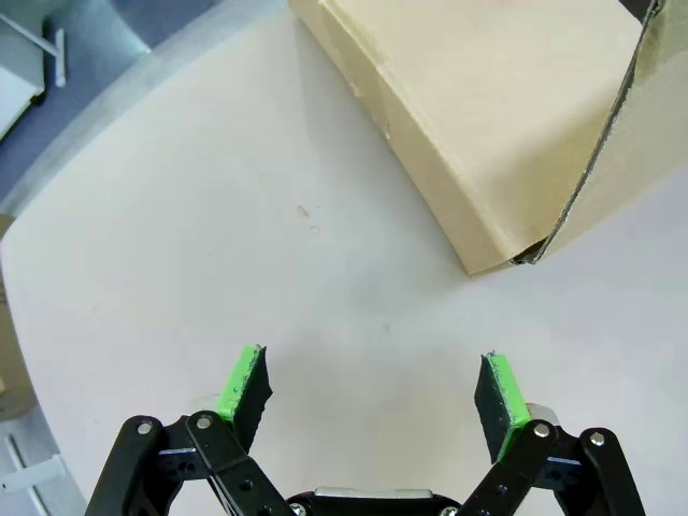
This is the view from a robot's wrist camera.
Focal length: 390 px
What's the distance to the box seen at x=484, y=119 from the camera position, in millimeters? 144 millimeters from the camera.
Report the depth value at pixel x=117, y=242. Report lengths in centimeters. 27.6 centimeters or so.
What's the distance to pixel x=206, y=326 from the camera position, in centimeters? 25.5 centimeters from the camera.
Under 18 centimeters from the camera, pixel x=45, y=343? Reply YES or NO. NO
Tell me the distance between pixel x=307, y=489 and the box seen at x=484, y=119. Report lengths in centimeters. Just about 24.3 centimeters.
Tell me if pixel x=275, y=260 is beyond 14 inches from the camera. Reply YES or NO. NO
